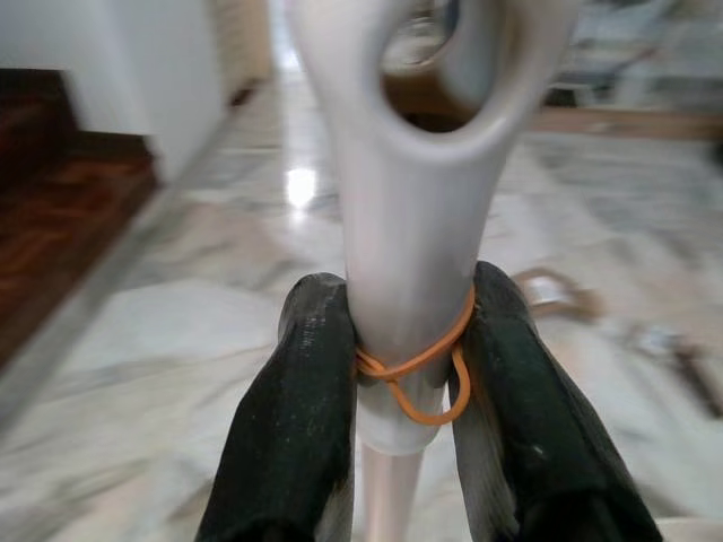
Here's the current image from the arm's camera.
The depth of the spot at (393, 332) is 74 mm.
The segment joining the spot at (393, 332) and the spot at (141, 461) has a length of 951 mm.
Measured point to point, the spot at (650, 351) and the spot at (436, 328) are 1143 mm apart.
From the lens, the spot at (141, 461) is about 853 mm away.
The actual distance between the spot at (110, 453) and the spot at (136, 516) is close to 132 mm.
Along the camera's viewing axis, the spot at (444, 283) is 70 mm out.
